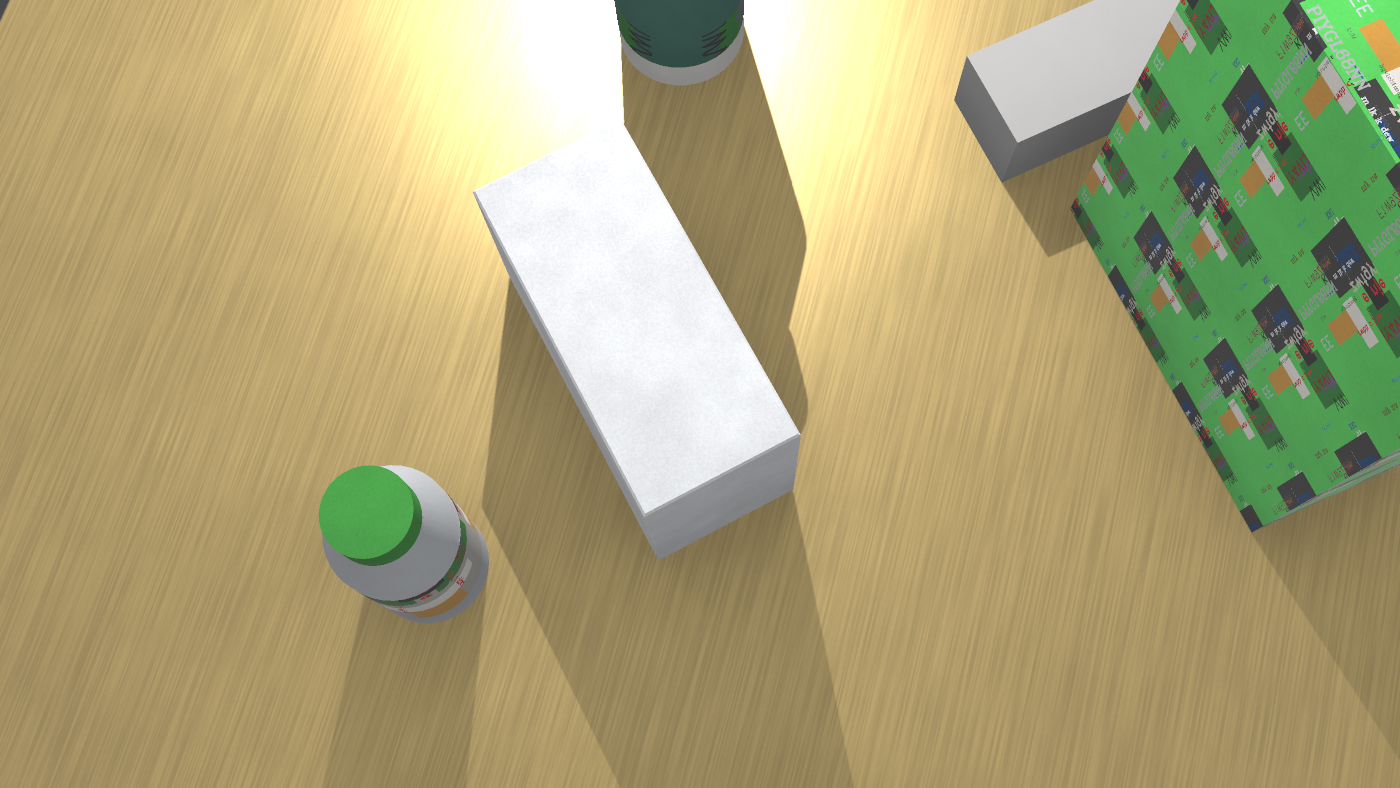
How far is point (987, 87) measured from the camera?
559mm

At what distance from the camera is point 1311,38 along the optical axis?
1.243ft

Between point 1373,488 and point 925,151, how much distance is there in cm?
21.5

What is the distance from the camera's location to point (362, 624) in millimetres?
544

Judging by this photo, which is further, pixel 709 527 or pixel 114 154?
pixel 114 154

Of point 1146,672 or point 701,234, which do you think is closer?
point 1146,672

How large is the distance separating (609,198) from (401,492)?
124 mm

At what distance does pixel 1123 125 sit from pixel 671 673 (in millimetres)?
254

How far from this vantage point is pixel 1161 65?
46.2 cm

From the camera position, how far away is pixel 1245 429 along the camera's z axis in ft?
1.679

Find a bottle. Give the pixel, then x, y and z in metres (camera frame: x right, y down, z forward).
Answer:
(402, 542), at (-0.093, 0.047, 0.456)

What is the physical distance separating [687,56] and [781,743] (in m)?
0.270

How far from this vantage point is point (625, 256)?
0.494 meters

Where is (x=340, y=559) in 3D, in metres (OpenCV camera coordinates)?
(-0.117, 0.054, 0.472)

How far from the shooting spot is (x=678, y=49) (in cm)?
57.5

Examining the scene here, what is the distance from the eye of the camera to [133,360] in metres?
0.577

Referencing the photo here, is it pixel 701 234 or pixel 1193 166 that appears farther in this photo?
pixel 701 234

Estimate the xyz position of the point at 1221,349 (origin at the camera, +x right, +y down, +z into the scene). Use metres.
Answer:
(0.181, -0.015, 0.504)
